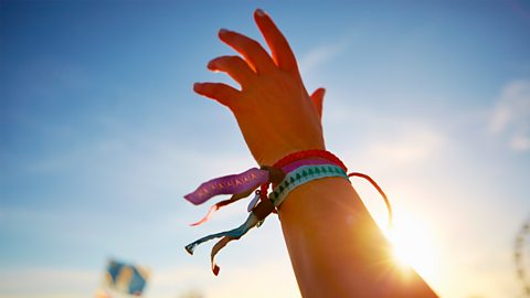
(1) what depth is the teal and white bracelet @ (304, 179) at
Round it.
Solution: around 35 centimetres
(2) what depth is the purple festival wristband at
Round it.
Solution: around 36 centimetres
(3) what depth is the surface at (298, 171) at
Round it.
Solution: around 35 centimetres
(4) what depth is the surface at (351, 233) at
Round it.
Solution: around 32 centimetres
